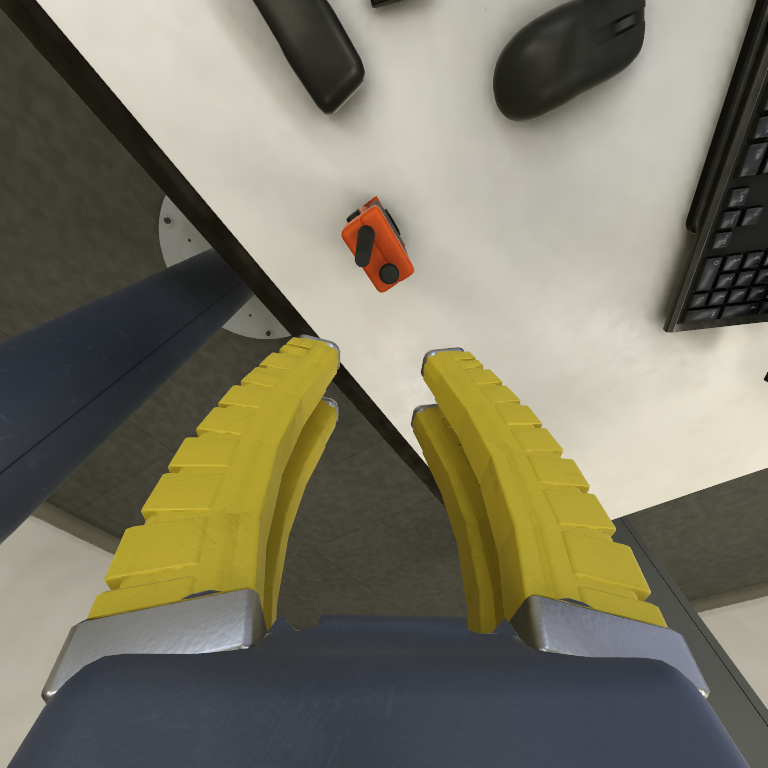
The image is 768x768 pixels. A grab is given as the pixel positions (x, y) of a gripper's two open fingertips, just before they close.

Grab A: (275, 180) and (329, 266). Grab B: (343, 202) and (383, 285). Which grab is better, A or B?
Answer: B

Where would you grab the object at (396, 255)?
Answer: [[335, 214], [402, 324]]

